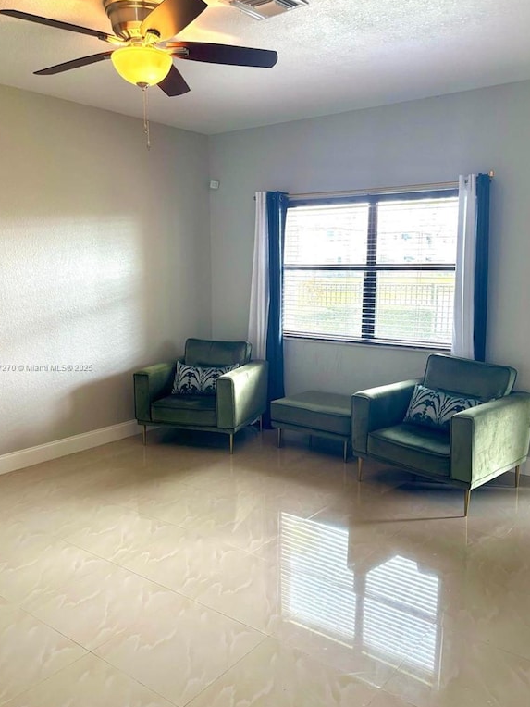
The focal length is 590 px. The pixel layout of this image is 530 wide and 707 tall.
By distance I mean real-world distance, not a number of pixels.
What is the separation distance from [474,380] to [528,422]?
439 millimetres

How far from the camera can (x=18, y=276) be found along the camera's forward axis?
4315mm

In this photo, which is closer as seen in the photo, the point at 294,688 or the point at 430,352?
the point at 294,688

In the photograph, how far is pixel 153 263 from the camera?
17.4 feet

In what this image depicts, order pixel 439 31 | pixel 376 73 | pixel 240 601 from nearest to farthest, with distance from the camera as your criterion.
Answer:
1. pixel 240 601
2. pixel 439 31
3. pixel 376 73

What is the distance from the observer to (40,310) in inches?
176

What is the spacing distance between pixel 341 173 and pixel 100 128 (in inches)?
77.3

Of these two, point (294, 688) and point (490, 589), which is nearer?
point (294, 688)

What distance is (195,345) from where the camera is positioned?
535 cm

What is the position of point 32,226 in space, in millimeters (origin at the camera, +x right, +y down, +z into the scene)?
(-1694, -927, 4370)

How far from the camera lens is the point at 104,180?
190 inches

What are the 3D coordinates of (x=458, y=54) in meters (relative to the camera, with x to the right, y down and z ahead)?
(1.12, -1.74, 3.49)

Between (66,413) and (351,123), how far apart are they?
10.7 feet

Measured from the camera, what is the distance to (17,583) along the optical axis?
282 cm

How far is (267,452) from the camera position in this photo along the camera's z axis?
4755mm

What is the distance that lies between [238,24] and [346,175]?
1994 millimetres

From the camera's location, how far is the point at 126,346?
5137 mm

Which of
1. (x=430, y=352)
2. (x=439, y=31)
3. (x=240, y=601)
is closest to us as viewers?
(x=240, y=601)

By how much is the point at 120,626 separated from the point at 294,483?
6.05 ft

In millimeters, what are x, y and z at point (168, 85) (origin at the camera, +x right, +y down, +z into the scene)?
(-499, -1388, 3123)

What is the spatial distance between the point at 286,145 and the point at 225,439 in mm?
2602

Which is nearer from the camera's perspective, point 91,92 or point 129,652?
point 129,652

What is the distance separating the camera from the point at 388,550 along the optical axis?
316cm
